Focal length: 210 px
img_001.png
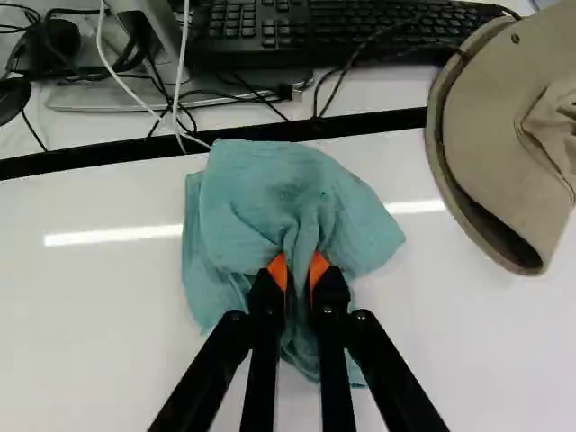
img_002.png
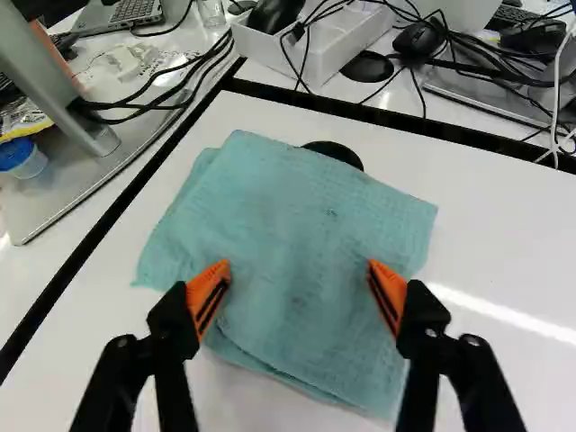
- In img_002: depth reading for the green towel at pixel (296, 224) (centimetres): 19.8
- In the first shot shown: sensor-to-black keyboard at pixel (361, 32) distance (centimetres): 25.4
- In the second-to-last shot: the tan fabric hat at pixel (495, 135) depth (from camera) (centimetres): 23.2
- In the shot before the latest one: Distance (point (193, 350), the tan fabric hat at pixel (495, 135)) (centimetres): 38.0
